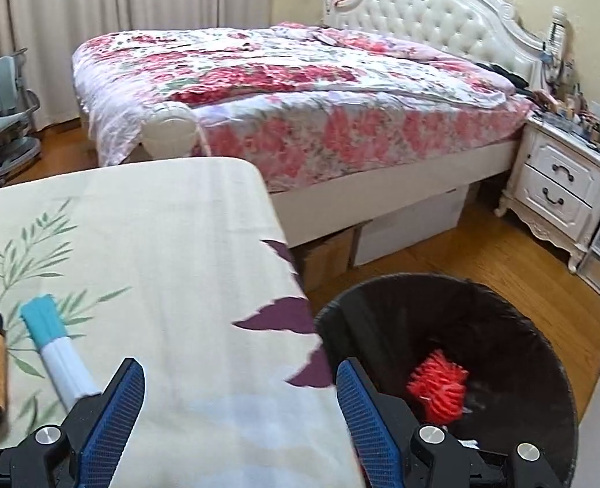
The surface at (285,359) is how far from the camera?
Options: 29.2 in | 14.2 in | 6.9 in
6.9 in
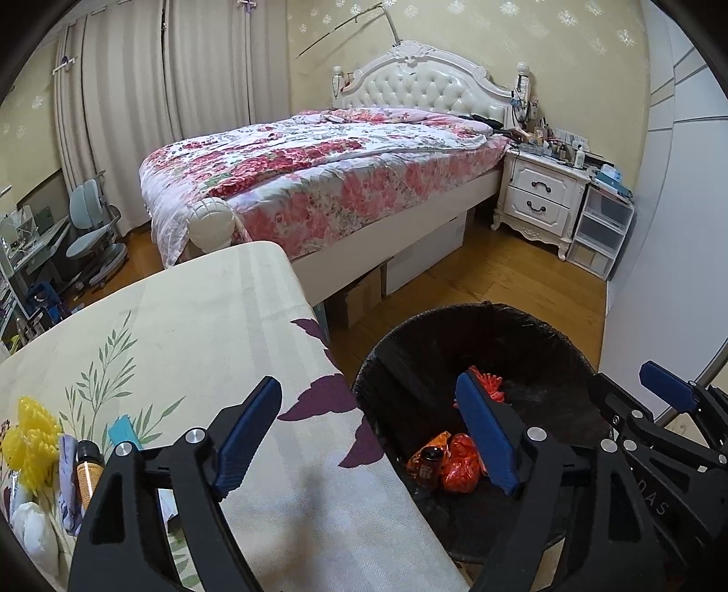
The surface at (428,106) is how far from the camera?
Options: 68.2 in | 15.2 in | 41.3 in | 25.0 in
68.2 in
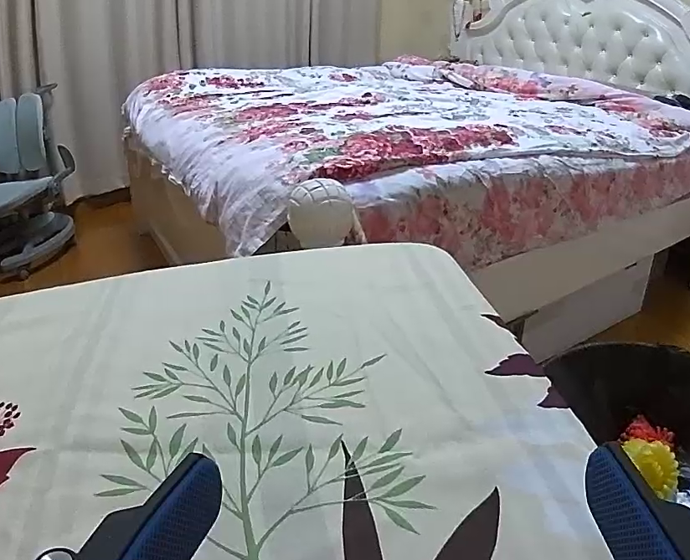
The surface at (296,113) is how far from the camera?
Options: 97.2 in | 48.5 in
48.5 in
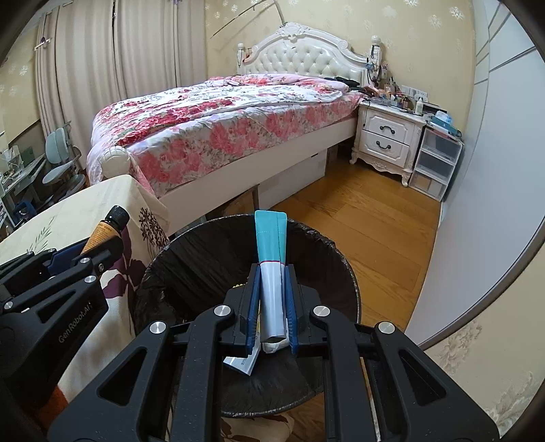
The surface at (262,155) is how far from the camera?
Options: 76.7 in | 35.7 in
35.7 in
